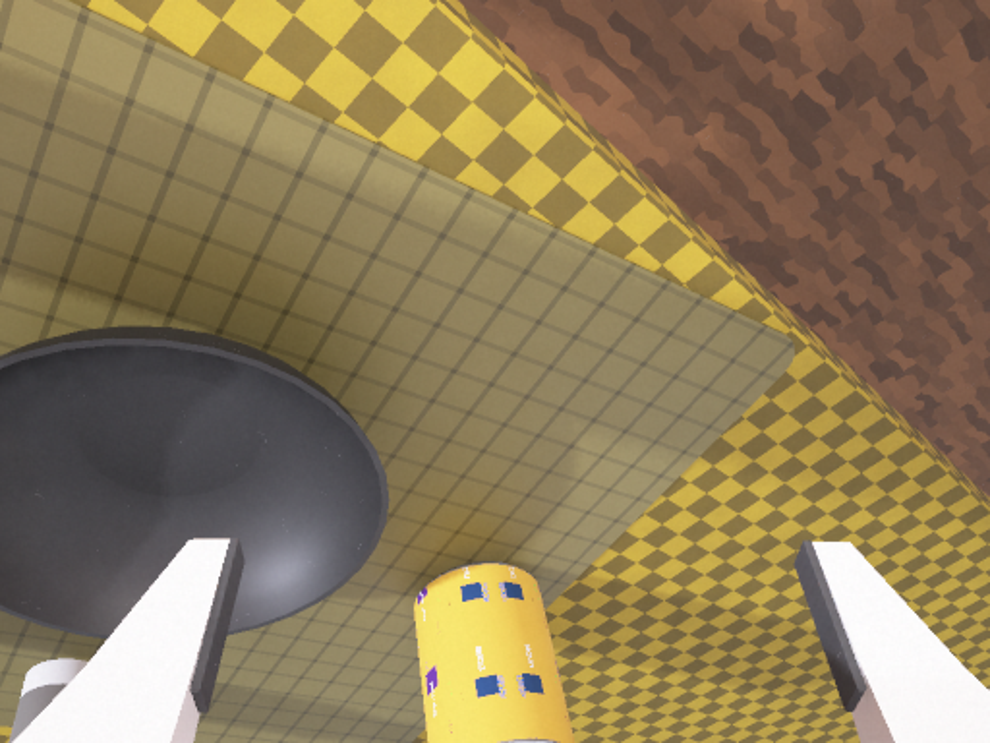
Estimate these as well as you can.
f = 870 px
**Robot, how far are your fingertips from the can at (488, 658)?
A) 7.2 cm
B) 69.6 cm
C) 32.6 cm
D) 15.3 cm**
C)

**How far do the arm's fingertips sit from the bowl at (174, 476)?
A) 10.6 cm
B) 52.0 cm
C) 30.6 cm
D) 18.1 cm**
C)

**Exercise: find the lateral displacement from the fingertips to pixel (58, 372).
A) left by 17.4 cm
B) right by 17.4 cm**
A)

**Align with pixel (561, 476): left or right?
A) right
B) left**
A)

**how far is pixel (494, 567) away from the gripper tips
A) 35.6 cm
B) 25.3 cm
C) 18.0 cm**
A)

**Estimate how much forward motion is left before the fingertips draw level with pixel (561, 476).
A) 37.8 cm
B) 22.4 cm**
B)

